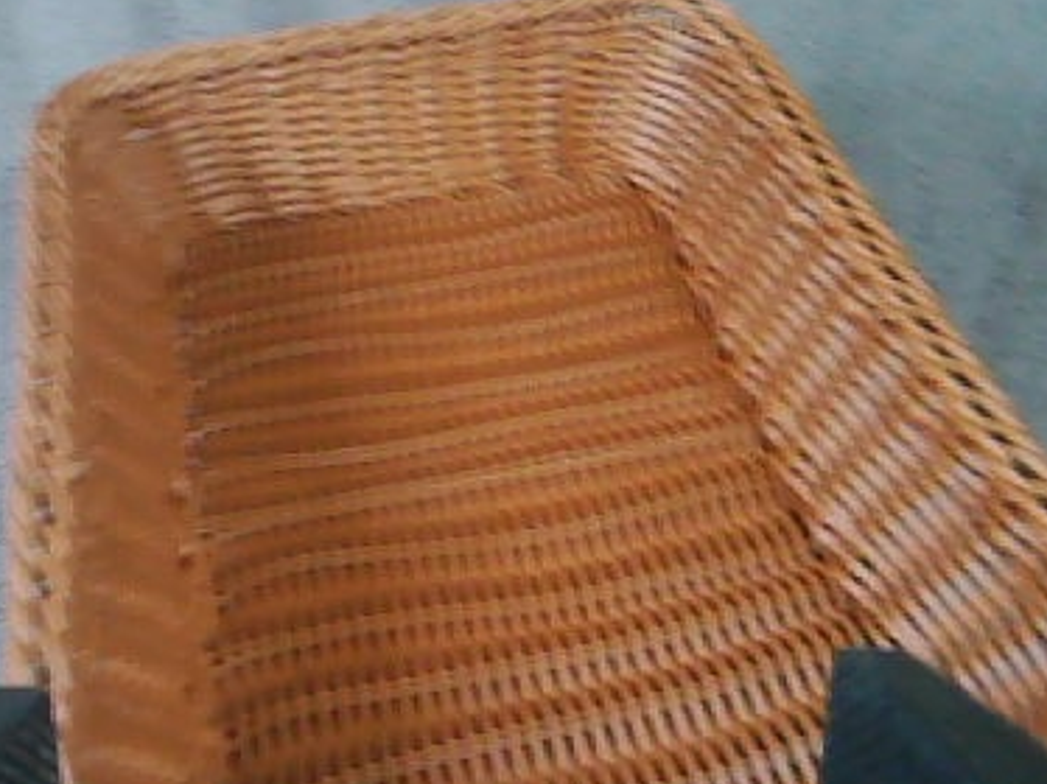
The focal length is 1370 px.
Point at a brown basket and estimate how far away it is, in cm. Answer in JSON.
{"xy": [496, 399], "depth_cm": 42.3}
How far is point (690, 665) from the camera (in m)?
0.35
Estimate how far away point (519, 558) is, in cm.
38.1
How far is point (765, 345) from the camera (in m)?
0.42
